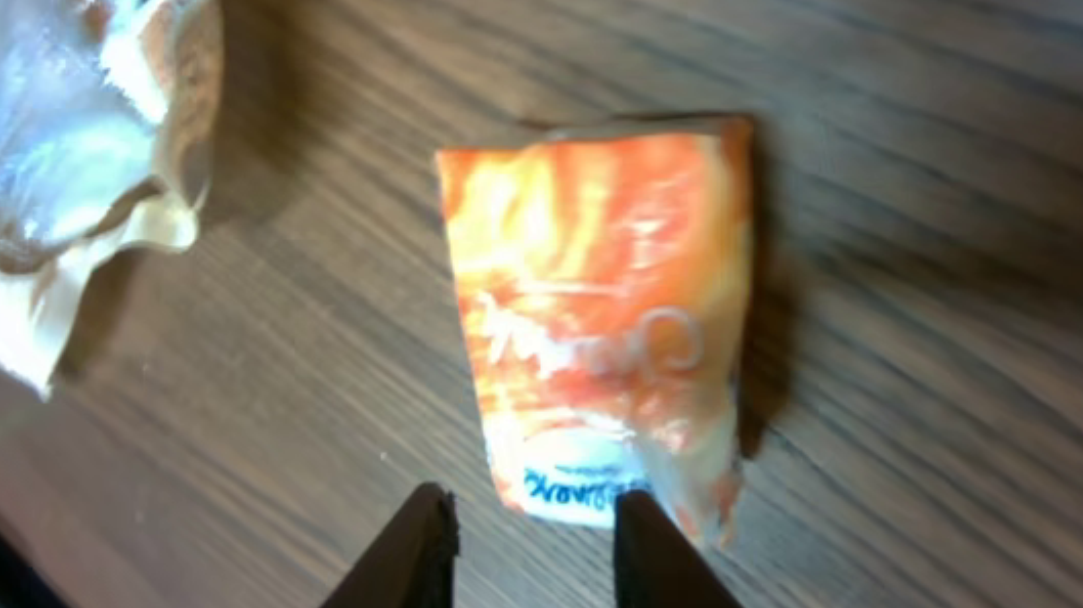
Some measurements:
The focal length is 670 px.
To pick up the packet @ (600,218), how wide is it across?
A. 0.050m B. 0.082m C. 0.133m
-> A. 0.050m
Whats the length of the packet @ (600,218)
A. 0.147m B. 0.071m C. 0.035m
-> B. 0.071m
